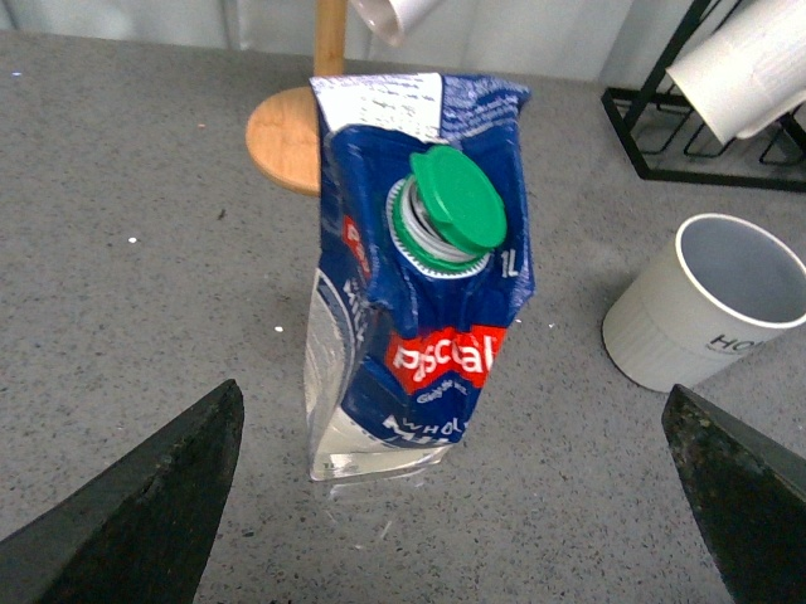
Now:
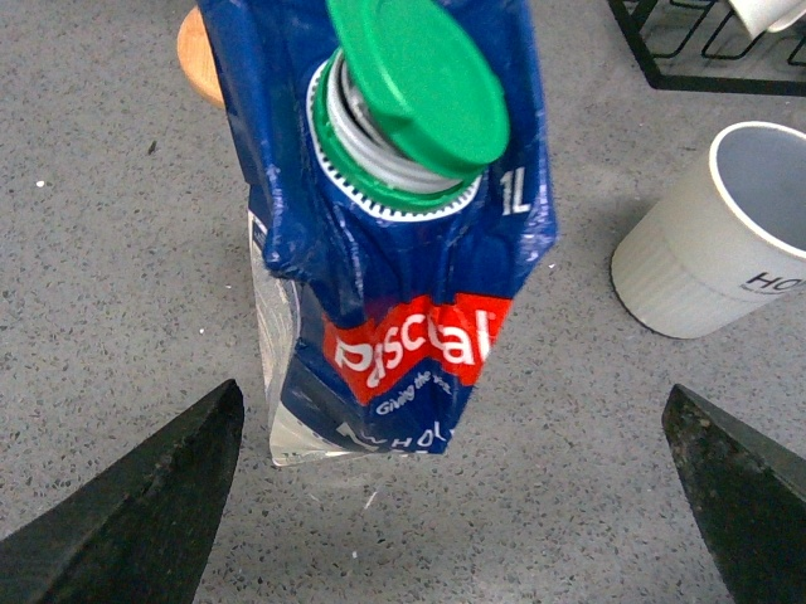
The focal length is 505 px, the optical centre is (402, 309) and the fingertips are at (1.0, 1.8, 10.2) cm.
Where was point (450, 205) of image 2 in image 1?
[470, 270]
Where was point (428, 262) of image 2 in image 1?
[455, 304]
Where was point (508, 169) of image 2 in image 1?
[505, 249]
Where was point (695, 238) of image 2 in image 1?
[666, 305]
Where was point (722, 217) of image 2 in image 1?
[685, 289]
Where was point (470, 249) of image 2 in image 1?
[481, 297]
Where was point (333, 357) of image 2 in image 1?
[392, 362]
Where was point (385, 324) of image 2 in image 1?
[427, 342]
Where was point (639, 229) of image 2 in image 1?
[624, 297]
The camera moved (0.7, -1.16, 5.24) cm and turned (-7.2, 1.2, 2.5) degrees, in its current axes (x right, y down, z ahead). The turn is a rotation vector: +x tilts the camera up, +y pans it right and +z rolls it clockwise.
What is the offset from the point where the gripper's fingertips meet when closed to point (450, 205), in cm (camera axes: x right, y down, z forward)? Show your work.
Same point in image 1: (470, 270)
Lens distortion: small
With the camera's turn undone = (470, 270) rotated by (7.2, -1.2, -2.5) degrees = (457, 203)
Disparity in x = 457 - 450 = 7 px, too small to triangulate
Estimated depth ≈ 8.4 cm
Right of the camera = (x - centre x) × depth / focal length = (450 - 402) × 8.4 / 505 = 0.8 cm
Down from the camera = (y - centre y) × depth / focal length = (205 - 309) × 8.4 / 505 = -1.7 cm
Offset = (right, down, depth) - fingertips = (0.8, -1.7, 8.4) - (1.0, 1.8, 10.2) = (-0.2, -3.5, -1.8) cm
Would closing now pinch that exact spot? no
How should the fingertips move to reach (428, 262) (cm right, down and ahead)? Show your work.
Same point in image 1: (455, 304)
Lens distortion: small
With the camera's turn undone = (455, 304) rotated by (7.2, -1.2, -2.5) degrees = (443, 238)
Disparity in y = 238 - 262 = -24 px
Pixels from centre = 238 - 309 = -71 px
Depth = (focal length × move down - pixels from centre × move ahead) / disparity = (505 × (-1.16) - (-71) × 5.24) / (-24) = (-585.8 - (-372.04)) / (-24) = -213.76 / (-24) = 8.9 cm
Right of the camera = (x - centre x) × depth / focal length = (428 - 402) × 8.9 / 505 = 0.5 cm
Down from the camera = (y - centre y) × depth / focal length = (262 - 309) × 8.9 / 505 = -0.8 cm
Offset = (right, down, depth) - fingertips = (0.5, -0.8, 8.9) - (1.0, 1.8, 10.2) = (-0.5, -2.6, -1.3) cm
Would closing now pinch that exact spot? no
